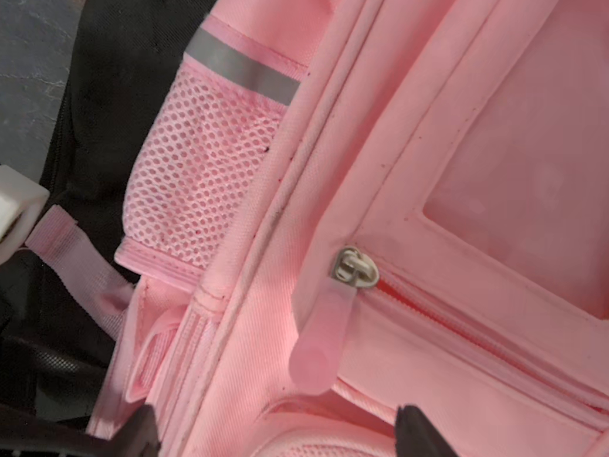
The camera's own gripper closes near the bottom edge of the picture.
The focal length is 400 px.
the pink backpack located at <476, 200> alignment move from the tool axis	0.068 metres right / 0.029 metres up
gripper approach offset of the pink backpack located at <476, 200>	0.058 metres
